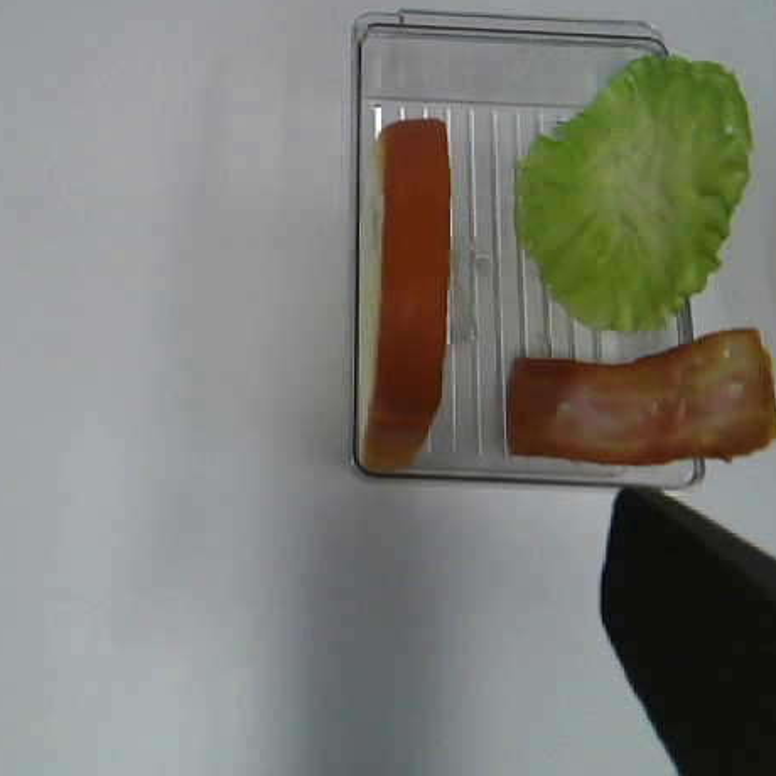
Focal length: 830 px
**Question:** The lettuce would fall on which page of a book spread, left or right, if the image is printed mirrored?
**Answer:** Left.

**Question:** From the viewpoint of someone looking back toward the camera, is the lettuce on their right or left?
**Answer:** Left.

